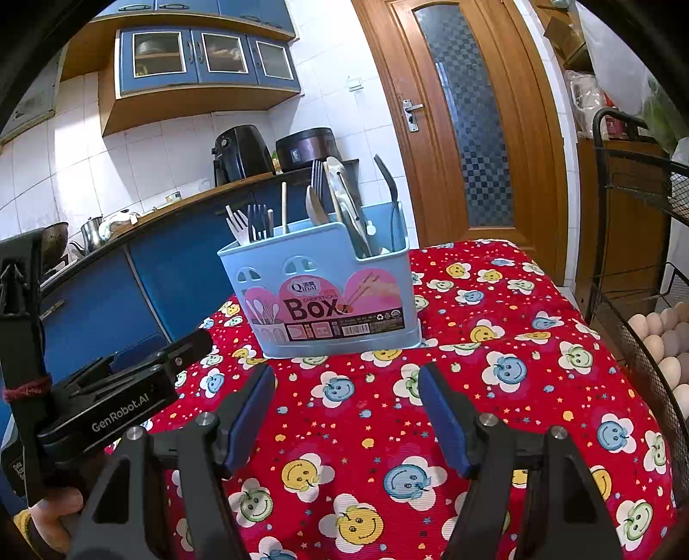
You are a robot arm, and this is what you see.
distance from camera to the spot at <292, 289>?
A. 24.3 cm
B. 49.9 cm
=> A.
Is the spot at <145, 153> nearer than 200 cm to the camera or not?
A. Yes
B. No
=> A.
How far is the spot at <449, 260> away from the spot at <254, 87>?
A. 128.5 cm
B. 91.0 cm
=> A.
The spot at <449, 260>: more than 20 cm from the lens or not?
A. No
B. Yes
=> B.
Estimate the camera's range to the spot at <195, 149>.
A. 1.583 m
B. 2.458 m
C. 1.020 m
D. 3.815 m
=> C.
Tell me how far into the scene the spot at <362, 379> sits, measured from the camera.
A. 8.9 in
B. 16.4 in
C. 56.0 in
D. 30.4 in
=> A.
